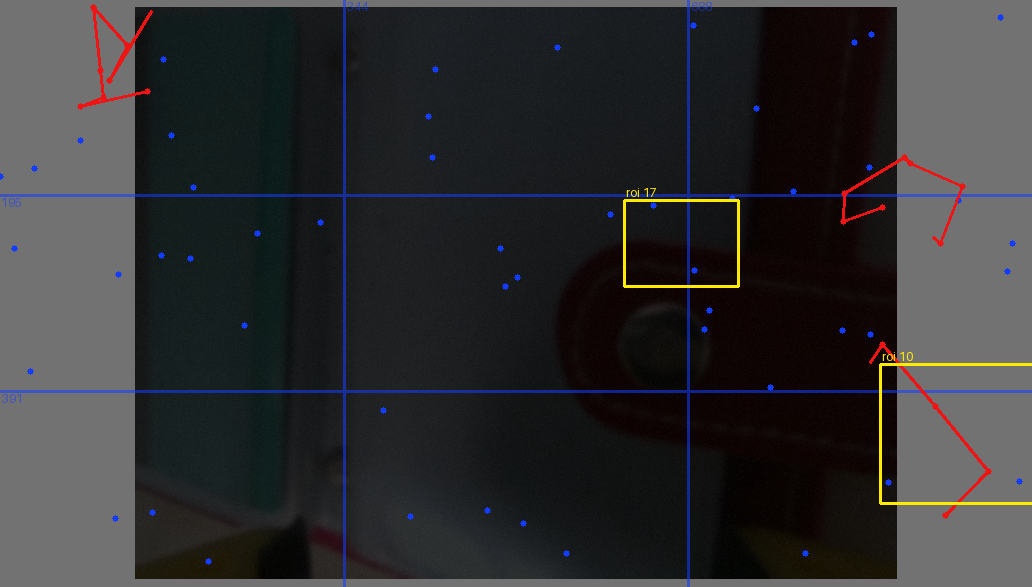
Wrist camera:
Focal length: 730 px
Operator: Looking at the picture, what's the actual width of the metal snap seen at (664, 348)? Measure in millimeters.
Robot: 11 mm
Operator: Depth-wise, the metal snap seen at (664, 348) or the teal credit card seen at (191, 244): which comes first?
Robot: the metal snap
